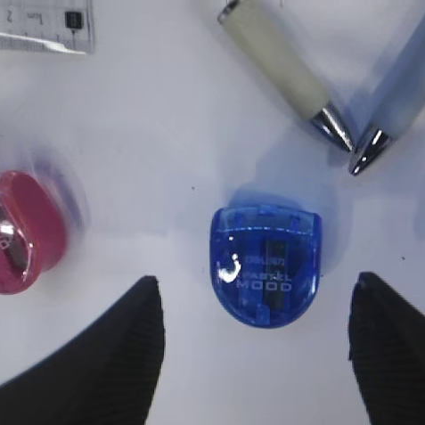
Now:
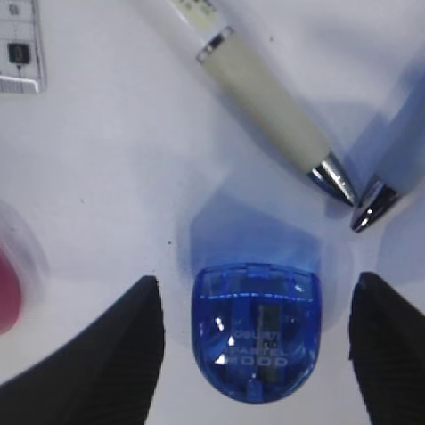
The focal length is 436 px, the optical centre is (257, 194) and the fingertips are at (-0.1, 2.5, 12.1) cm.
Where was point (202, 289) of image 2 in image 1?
[219, 223]
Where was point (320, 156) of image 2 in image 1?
[320, 103]
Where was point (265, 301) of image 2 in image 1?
[274, 236]
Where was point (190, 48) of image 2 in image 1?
[213, 11]
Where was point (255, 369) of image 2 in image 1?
[263, 293]
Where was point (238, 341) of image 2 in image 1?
[249, 267]
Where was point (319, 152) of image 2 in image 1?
[320, 99]
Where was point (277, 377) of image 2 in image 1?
[283, 304]
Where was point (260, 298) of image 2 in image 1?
[269, 232]
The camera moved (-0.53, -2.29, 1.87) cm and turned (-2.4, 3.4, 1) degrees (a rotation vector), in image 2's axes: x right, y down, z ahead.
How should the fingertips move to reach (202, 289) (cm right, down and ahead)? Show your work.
Match in image 1: (219, 223)
Lens distortion: small
Without the rotation = (219, 223) rotated by (2.4, -3.4, -1) degrees = (193, 206)
Disparity in y = 206 − 289 = -83 px
Pixels from centre = 206 − 194 = 12 px
Depth = (focal length × move down − pixels from centre × move ahead) / disparity = (436 × (-2.29) − 12 × 1.87) / (-83) = (-998.44 − 22.44) / (-83) = -1020.88 / (-83) = 12.3 cm
Right of the camera = (x − centre x) × depth / focal length = (202 − 257) × 12.3 / 436 = -1.6 cm
Down from the camera = (y − centre y) × depth / focal length = (289 − 194) × 12.3 / 436 = 2.7 cm
From the fingertips = (right, down, depth) − fingertips = (-1.6, 2.7, 12.3) − (-0.1, 2.5, 12.1) = (-1.5, 0.2, 0.2) cm
Between the fingers? yes
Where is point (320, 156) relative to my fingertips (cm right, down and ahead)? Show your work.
Match in image 1: (320, 103)
Lens distortion: small
Without the rotation = (320, 103) rotated by (2.4, -3.4, -1) degrees = (293, 84)
Disparity in y = 84 − 156 = -72 px
Pixels from centre = 84 − 194 = -110 px
Depth = (focal length × move down − pixels from centre × move ahead) / disparity = (436 × (-2.29) − (-110) × 1.87) / (-72) = (-998.44 − (-205.7)) / (-72) = -792.74 / (-72) = 11.0 cm
Right of the camera = (x − centre x) × depth / focal length = (320 − 257) × 11.0 / 436 = 1.6 cm
Down from the camera = (y − centre y) × depth / focal length = (156 − 194) × 11.0 / 436 = -1.0 cm
From the fingertips = (right, down, depth) − fingertips = (1.6, -1.0, 11.0) − (-0.1, 2.5, 12.1) = (1.7, -3.5, -1.1) cm
Between the fingers? no
